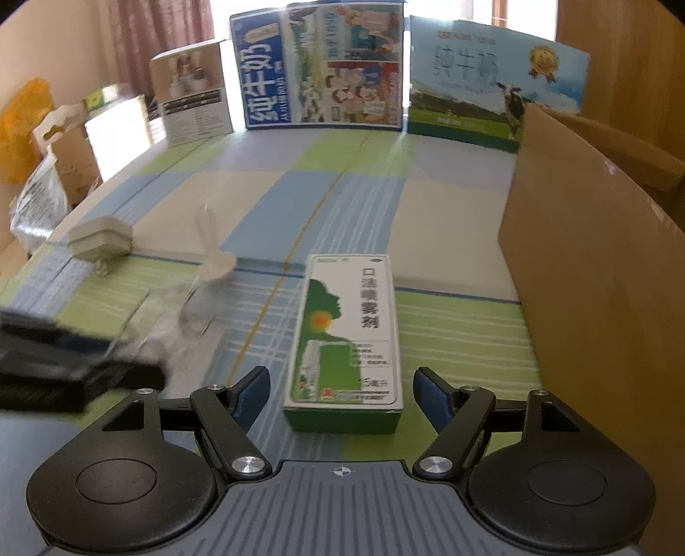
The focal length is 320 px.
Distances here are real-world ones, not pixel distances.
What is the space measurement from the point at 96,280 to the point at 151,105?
4.181ft

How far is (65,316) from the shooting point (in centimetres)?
22.1

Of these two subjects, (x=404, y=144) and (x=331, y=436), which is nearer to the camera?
(x=331, y=436)

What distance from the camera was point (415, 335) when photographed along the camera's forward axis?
0.199 m

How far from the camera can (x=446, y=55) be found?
33.8 centimetres

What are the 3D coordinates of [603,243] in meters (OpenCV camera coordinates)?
(0.116, -0.023, 0.105)

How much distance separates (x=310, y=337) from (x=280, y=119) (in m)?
0.464

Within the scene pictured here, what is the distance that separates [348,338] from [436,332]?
0.079 metres

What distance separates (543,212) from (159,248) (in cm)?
32.4

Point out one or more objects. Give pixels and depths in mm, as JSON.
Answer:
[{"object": "green-and-white spray box", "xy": [347, 338], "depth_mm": 146}, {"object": "open cardboard box", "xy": [600, 274], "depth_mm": 109}]

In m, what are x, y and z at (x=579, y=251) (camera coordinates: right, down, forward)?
(0.119, -0.023, 0.127)

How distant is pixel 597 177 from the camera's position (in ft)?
0.339

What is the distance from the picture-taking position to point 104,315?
0.723 ft

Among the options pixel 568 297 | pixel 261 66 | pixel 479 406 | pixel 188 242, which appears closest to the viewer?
pixel 479 406

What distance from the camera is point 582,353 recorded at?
4.76 inches

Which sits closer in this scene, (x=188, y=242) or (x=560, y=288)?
(x=560, y=288)

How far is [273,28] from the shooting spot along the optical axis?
0.353 meters

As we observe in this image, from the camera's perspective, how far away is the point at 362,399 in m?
0.126
